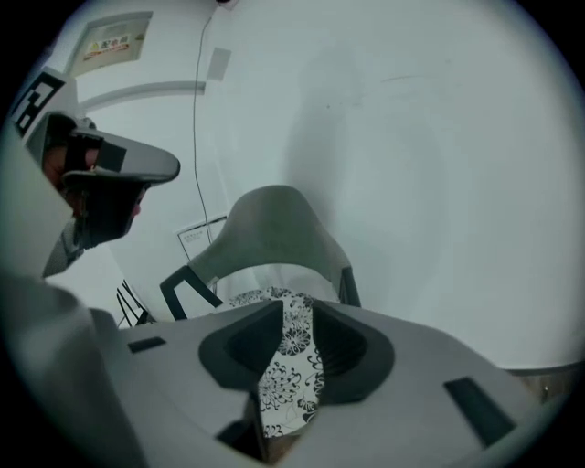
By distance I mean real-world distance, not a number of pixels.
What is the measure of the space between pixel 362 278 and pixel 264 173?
538mm

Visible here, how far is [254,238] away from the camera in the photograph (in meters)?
0.463

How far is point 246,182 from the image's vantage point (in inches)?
25.89

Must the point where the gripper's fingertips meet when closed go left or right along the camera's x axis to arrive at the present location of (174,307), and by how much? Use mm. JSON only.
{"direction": "left", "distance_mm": 336}

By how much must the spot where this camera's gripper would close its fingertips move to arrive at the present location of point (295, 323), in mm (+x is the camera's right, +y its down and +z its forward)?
(9, 154, 179)

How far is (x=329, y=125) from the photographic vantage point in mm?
310

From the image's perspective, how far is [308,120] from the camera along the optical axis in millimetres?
339

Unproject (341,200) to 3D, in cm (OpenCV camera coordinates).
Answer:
(13.1, -9.1, 37.1)

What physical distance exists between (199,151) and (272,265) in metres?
0.759

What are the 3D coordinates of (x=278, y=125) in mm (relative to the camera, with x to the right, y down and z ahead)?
(-57, -377, 412)

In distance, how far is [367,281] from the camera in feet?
1.271

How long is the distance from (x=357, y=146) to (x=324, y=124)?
114 mm

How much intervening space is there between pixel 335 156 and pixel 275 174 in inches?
9.83

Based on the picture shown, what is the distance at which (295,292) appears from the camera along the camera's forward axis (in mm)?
410

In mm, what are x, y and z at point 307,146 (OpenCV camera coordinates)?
(39, -262, 378)

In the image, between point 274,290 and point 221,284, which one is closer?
point 274,290

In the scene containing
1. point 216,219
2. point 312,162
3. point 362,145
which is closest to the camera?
point 362,145

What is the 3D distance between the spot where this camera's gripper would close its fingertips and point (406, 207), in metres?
0.321

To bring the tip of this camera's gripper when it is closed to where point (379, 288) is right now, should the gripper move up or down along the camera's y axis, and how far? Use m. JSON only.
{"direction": "down", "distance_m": 0.115}

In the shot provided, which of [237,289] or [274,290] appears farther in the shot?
[237,289]

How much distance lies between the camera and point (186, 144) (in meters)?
0.526

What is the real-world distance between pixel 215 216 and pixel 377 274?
0.795 meters

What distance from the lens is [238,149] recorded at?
610mm

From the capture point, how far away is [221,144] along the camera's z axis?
2.069 feet

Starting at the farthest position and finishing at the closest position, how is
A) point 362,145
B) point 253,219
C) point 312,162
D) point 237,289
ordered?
1. point 237,289
2. point 253,219
3. point 312,162
4. point 362,145

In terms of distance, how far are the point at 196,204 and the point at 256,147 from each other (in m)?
0.418

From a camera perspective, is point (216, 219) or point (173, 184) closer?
point (173, 184)
